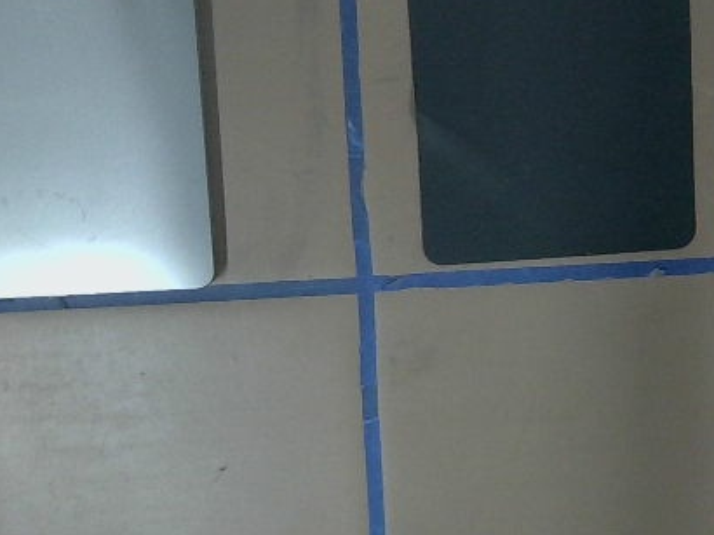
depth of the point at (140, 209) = 19.2 in
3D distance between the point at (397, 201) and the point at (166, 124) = 5.6 in
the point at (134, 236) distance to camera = 19.3 in
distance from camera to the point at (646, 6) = 18.3 in
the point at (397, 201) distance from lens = 19.0 in
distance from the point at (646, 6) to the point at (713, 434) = 10.3 in
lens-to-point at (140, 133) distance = 19.1 in
